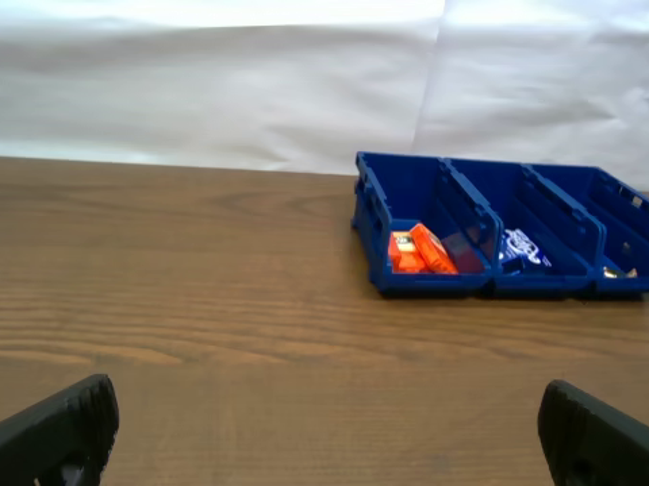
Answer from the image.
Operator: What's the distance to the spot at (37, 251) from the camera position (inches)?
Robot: ~15.9 inches.
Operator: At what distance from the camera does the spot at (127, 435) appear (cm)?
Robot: ~26.1 centimeters.
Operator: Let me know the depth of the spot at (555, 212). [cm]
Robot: ~44.3 centimeters.
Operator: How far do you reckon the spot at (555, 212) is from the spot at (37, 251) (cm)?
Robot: ~50.4 centimeters.
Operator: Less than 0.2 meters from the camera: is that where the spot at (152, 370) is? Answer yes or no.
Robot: No.
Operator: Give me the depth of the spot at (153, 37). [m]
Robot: ~0.510 meters.
